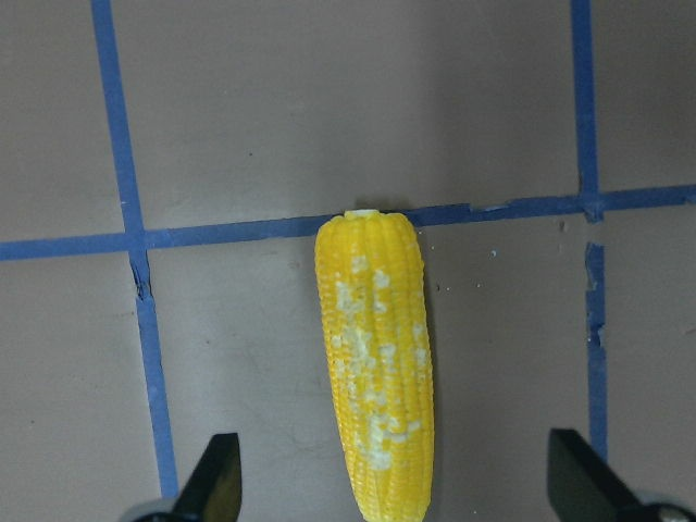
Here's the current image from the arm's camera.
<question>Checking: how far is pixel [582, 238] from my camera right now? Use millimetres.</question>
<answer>about 261 millimeters</answer>
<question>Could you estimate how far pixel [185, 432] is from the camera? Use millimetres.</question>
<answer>about 277 millimeters</answer>
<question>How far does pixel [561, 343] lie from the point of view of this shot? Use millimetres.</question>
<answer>about 269 millimeters</answer>
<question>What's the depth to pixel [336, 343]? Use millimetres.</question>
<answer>about 232 millimeters</answer>
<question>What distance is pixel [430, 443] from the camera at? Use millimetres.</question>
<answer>about 247 millimeters</answer>
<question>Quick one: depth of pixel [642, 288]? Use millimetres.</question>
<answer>about 265 millimeters</answer>
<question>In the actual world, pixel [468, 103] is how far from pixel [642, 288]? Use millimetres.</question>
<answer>about 134 millimeters</answer>
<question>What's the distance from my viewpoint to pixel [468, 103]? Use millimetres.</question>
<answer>about 251 millimeters</answer>
